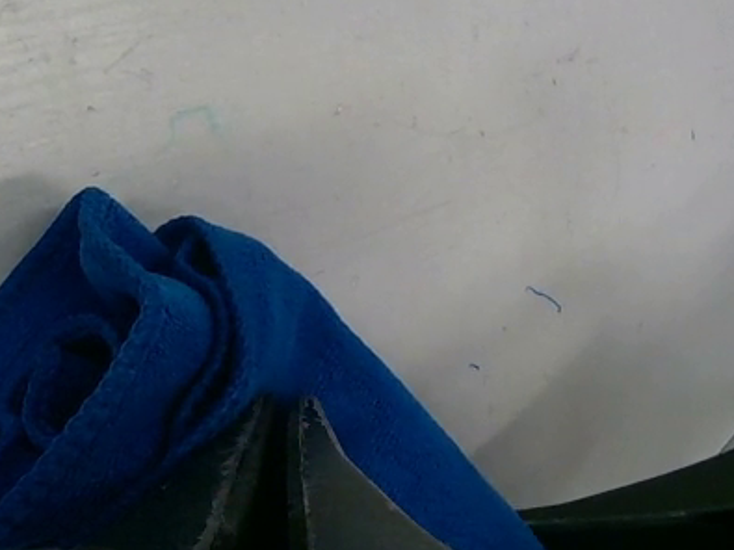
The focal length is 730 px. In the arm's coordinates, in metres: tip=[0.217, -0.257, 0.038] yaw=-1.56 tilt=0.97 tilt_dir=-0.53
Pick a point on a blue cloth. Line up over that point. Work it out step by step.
Blue cloth: at (138, 311)
Where the gripper would land: (202, 383)
Gap right in the picture ≈ -0.031 m
Gap up in the picture ≈ 0.021 m
Picture right, in the arm's axes = (cos(yaw), sin(yaw)) = (cos(-1.56), sin(-1.56)) = (0.011, -1.000)
Picture up, in the arm's axes = (-sin(yaw), cos(yaw)) = (1.000, 0.011)
Move = gap right × picture right + gap up × picture up = -0.031 × (0.011, -1.000) + 0.021 × (1.000, 0.011) = (0.021, 0.031) m
Goal = tip + move = (0.217, -0.257) + (0.021, 0.031) = (0.238, -0.226) m
Length of the move = √(0.021² + 0.031²) = 0.037 m
Lined up before moving (within 0.02 m)? 0.037 ≥ 0.02, so no
